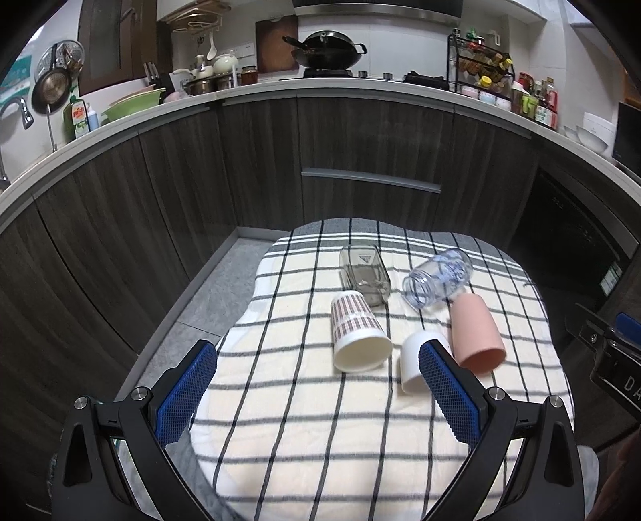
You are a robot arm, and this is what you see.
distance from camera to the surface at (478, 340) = 10.0 in
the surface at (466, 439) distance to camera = 2.3 in
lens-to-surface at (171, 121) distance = 25.8 in
